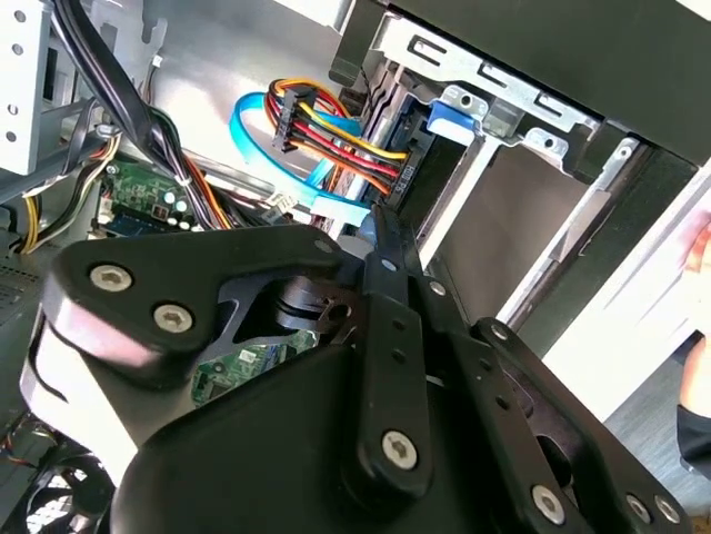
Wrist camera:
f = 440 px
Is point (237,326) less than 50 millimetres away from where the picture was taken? No.
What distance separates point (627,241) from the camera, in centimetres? 16.4 centimetres.
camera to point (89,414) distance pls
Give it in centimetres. 7.0 centimetres.
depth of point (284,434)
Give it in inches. 2.7 inches.
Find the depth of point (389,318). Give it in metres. 0.095 metres.
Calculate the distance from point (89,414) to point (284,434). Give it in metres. 0.032 metres.
